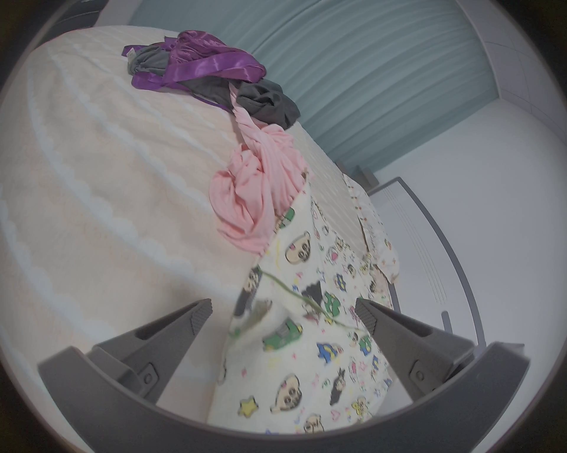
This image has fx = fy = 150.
The z-distance from the camera to point 184,196 is 0.142 m.
The Euclidean distance from point 250,231 to point 239,147 measures 0.150 m.
Comparing point 225,342 with point 233,199, the object at greater depth is point 233,199.
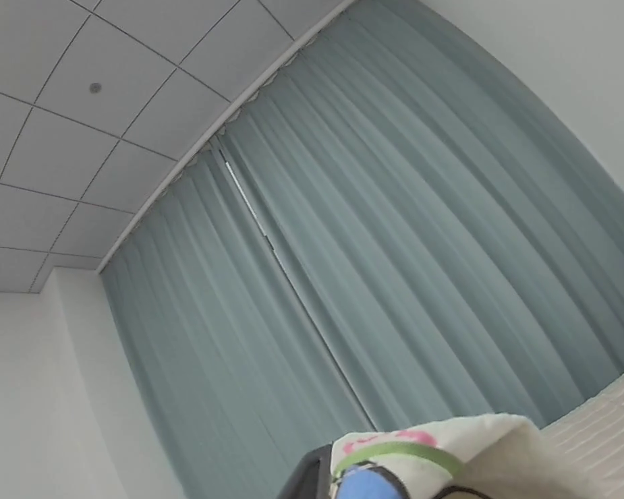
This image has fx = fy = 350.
The z-distance from the camera to point 428,186 is 1.683 m.
The Euclidean distance from point 295,192 to point 150,442 measures 2.149 m.
Comparing point 228,367 with point 139,259, the object at greater depth is point 139,259.
